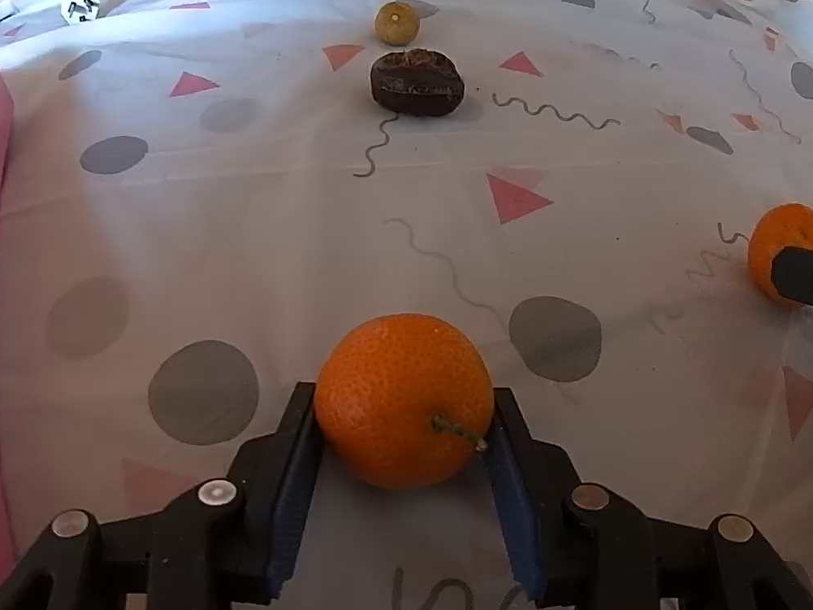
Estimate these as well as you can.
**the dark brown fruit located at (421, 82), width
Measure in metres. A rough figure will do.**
Approximately 0.04 m.

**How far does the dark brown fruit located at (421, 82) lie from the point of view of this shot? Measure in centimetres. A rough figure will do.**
Approximately 21 cm.

